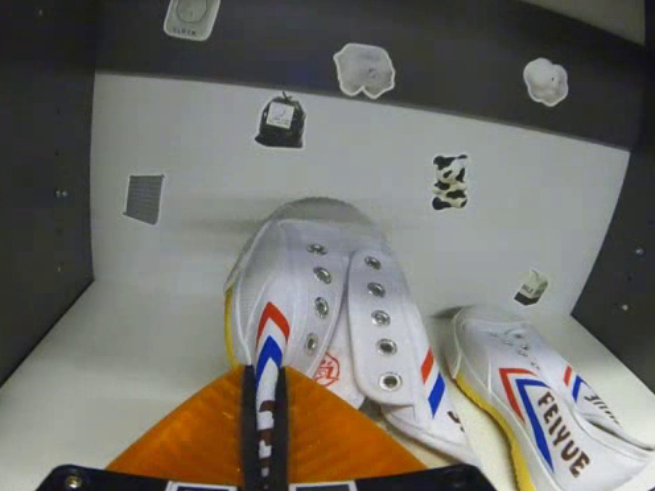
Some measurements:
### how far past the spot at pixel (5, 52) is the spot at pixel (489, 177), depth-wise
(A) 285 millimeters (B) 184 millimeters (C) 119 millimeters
B

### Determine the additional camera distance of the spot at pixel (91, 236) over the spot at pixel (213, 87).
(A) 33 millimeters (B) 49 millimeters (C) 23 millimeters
B

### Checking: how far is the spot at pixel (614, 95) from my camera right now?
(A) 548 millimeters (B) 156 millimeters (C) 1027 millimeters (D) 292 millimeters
D

